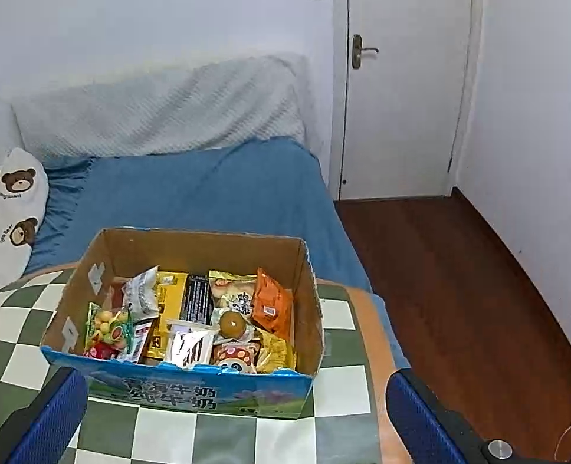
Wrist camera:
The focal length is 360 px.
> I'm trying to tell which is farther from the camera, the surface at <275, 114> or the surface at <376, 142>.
the surface at <376, 142>
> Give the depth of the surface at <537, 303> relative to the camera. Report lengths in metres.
1.52m
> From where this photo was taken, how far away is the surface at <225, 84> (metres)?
1.59m
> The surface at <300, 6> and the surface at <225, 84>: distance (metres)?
0.53m
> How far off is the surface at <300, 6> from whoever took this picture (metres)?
1.47m
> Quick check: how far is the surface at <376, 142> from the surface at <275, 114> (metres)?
0.63m
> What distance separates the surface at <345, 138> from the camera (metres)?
1.94m
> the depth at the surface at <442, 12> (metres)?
1.53m
